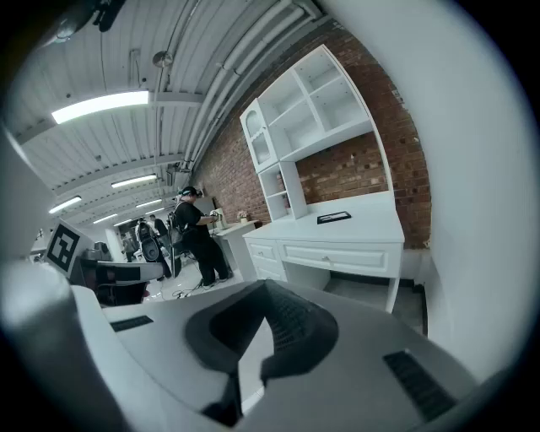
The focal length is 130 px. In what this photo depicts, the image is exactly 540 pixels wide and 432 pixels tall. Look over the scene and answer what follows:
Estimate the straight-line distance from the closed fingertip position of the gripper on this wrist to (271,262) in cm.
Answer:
80.6

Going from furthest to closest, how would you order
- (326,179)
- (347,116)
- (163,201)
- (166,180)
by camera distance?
(163,201) > (166,180) > (326,179) > (347,116)

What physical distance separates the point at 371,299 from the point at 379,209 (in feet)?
2.528

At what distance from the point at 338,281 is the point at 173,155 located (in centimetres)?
432.1

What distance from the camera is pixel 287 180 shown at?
1.026 meters

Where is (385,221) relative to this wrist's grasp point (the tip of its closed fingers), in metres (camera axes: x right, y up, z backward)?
(0.537, 0.037, -0.345)

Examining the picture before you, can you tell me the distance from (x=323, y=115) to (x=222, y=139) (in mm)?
1940

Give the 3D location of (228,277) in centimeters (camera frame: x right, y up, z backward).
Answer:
(-59.3, -90.4, -179.3)

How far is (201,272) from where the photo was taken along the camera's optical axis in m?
1.659

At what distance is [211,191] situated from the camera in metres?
2.964

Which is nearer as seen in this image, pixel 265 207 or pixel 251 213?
pixel 265 207

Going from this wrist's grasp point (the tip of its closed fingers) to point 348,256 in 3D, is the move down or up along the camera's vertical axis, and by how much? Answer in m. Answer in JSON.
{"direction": "down", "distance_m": 0.107}

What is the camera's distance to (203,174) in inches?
120.40

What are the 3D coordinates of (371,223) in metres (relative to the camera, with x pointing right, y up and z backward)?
(0.485, -0.025, -0.494)

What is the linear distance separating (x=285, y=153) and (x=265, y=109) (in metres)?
0.470

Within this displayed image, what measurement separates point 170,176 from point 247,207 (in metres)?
3.352

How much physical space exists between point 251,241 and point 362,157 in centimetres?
109.4

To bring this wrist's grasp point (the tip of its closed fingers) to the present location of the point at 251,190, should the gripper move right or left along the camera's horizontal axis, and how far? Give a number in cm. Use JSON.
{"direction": "left", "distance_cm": 22.2}

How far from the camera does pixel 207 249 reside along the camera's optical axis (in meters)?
1.577

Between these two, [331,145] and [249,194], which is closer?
[331,145]

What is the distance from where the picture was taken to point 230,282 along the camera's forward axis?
1.673 meters

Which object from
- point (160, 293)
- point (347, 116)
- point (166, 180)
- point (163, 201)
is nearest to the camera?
point (347, 116)

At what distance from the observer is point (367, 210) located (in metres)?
0.677

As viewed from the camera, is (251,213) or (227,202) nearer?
(251,213)

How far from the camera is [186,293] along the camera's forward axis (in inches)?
64.32

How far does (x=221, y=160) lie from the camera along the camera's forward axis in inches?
88.29

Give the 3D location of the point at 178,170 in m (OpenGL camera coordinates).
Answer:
(-2.705, 1.436, -3.294)
